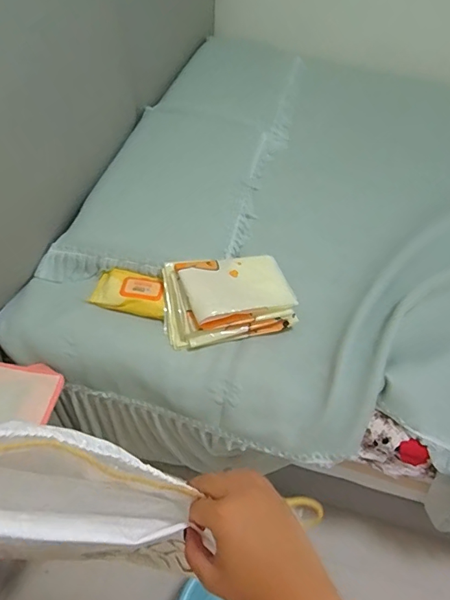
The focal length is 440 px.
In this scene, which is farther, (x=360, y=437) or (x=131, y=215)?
(x=131, y=215)

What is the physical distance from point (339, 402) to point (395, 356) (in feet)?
0.614

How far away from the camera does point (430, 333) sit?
102.6 centimetres

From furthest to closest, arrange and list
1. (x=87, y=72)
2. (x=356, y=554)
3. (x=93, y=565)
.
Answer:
1. (x=356, y=554)
2. (x=93, y=565)
3. (x=87, y=72)

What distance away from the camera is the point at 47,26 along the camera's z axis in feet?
2.497

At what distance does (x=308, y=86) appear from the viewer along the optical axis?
1.694 metres

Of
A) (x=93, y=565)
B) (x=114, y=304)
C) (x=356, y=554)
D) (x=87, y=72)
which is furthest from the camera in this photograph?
(x=356, y=554)

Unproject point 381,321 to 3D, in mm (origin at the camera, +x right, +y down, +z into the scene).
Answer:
(369, 51, 1038)

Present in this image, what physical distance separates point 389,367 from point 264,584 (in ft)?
2.450

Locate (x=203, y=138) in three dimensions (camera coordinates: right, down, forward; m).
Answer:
(-0.068, -0.503, 1.375)

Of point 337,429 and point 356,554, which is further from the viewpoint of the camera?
point 356,554

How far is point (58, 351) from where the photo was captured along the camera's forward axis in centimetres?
97.2

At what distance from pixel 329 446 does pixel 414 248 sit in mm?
591

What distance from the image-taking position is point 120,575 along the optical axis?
110.6cm

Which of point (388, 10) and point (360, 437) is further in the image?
point (388, 10)

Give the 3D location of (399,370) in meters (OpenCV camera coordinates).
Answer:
(0.382, 0.156, 0.967)

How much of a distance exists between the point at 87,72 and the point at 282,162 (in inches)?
28.32

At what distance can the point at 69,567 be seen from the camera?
3.636 ft

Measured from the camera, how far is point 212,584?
0.319 meters

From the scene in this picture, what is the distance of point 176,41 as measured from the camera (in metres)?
1.479

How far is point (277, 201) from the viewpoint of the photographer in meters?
1.344

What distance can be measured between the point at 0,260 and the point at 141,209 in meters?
0.442

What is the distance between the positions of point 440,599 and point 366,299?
852mm
